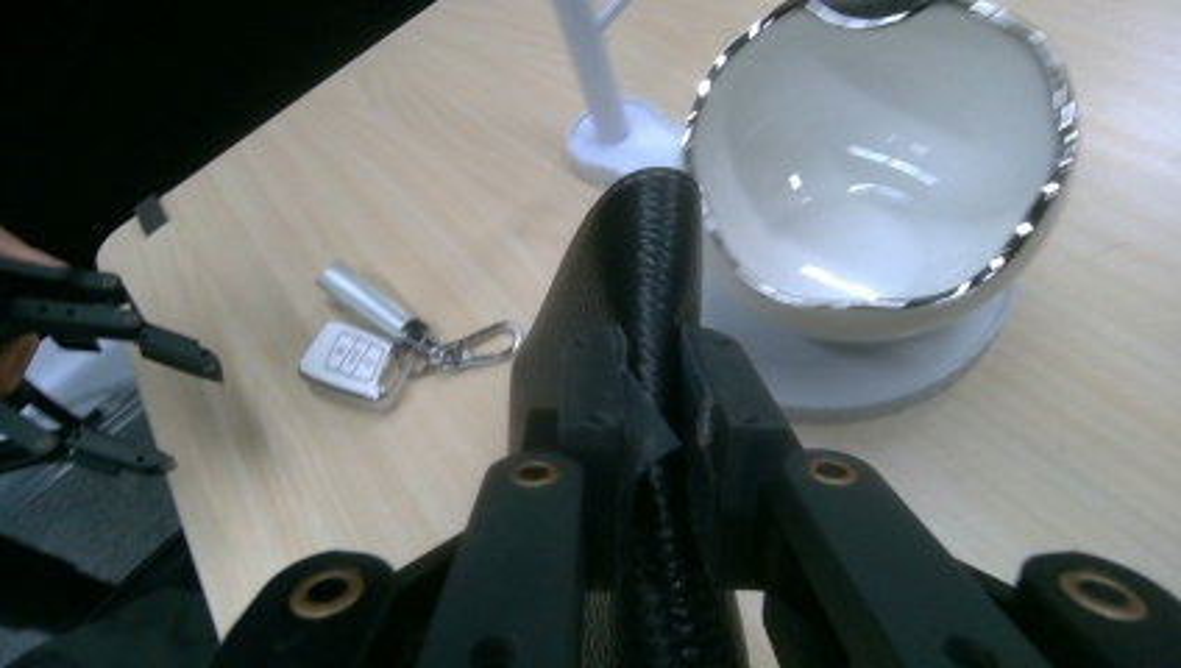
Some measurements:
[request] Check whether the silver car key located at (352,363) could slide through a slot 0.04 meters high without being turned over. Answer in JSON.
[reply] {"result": true}
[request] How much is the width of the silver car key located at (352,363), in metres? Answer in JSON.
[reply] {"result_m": 0.038}
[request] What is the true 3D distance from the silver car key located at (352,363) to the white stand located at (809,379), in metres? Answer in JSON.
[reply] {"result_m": 0.229}
